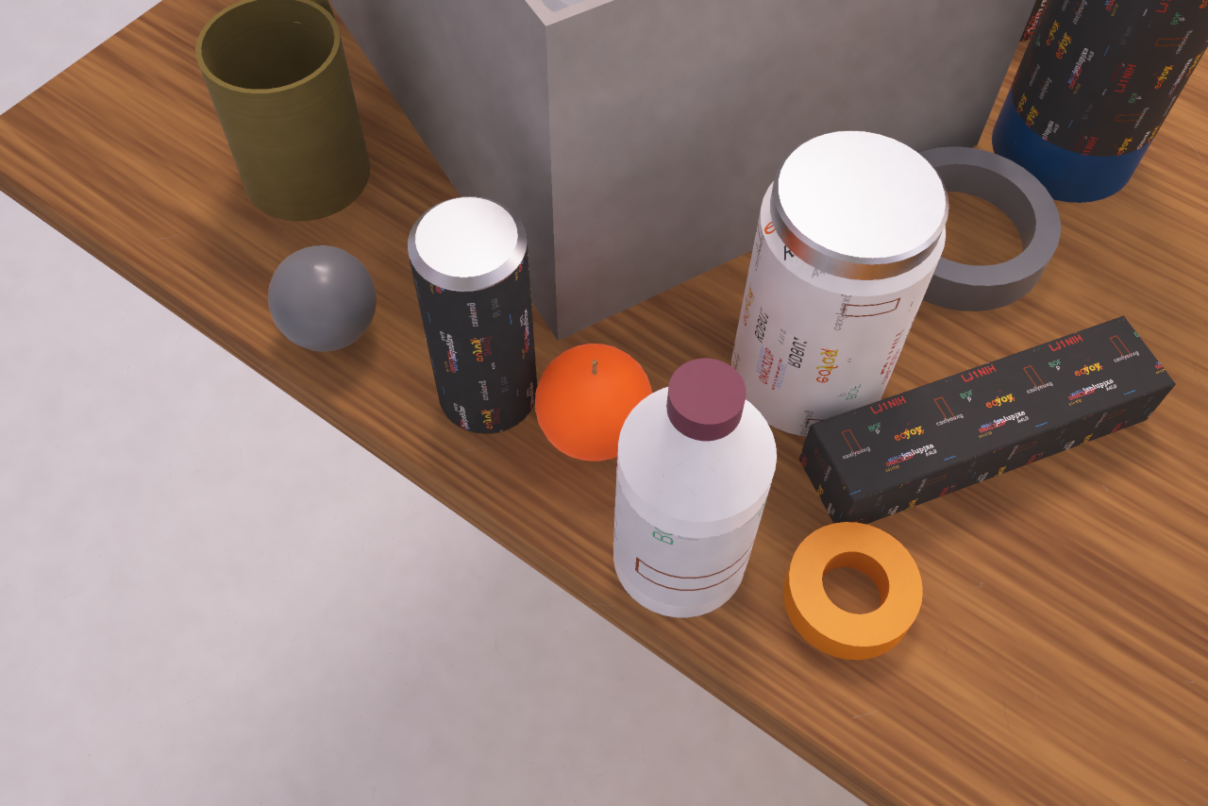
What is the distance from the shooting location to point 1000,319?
65.6cm

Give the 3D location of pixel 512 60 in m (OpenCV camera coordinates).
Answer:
(-0.040, -0.150, 0.508)

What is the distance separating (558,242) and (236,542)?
44.14 inches

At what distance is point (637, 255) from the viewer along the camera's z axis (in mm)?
619

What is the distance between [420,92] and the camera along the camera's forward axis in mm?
675

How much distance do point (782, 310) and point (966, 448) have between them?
0.12 m

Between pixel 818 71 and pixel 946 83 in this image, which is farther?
pixel 946 83

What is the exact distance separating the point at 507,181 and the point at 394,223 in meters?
0.12

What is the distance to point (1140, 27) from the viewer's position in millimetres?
591

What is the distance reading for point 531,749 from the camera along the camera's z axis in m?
1.42

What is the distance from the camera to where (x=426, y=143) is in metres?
0.72

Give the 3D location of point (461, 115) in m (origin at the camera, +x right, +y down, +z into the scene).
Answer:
(-0.076, -0.153, 0.618)

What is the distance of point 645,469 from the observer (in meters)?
0.47

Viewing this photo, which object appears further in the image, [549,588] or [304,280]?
[549,588]

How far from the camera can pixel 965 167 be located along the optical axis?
2.252 feet

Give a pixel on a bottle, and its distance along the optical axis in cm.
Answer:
(691, 490), 46.3 cm

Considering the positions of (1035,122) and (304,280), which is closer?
(304,280)

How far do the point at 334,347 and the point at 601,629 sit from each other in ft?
3.11

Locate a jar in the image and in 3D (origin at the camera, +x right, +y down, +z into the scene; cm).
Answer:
(836, 276), at (10.0, -5.5, 49.8)
